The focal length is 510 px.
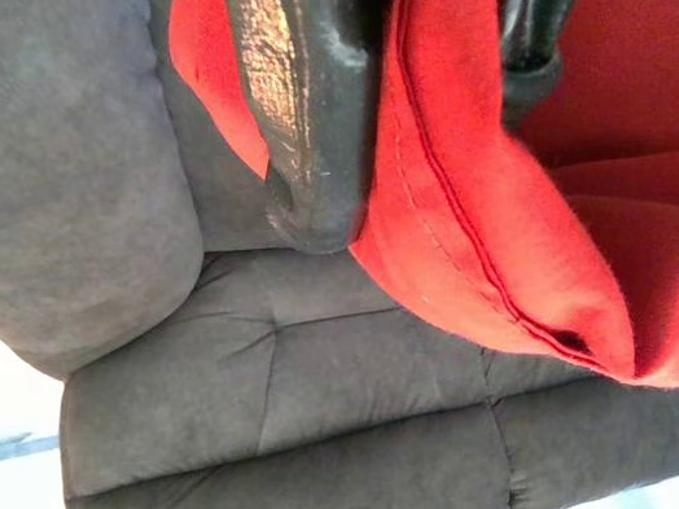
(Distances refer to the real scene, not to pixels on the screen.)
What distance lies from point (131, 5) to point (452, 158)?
1.473 ft

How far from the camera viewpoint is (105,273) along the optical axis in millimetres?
606

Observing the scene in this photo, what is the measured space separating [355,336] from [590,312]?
0.824 metres

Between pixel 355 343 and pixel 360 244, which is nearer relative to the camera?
pixel 360 244

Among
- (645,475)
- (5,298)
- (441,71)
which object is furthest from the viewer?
(645,475)

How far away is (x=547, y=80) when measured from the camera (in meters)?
0.065

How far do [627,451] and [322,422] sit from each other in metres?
0.574

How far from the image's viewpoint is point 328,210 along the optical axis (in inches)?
2.82

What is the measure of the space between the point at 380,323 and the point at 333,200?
2.737ft

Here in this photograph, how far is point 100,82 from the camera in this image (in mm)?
420

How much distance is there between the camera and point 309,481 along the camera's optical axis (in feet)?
2.614

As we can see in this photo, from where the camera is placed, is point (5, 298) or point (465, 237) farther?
point (5, 298)

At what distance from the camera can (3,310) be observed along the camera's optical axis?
0.598 m

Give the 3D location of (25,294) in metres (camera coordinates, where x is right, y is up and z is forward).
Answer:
(-0.346, -0.045, 0.577)

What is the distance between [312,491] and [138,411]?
29.3cm

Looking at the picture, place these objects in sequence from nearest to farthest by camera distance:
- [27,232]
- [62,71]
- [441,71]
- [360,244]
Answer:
[441,71] < [360,244] < [62,71] < [27,232]

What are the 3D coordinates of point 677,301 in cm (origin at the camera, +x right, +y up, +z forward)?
(4.7, -0.6, 6.8)

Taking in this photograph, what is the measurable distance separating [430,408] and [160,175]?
608 mm

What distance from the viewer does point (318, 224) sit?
0.076 metres

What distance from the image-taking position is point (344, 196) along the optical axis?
0.226 ft

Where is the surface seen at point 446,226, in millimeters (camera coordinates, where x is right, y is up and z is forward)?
(13, 3, 60)

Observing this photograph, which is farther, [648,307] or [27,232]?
[27,232]

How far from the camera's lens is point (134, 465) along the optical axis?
765 millimetres
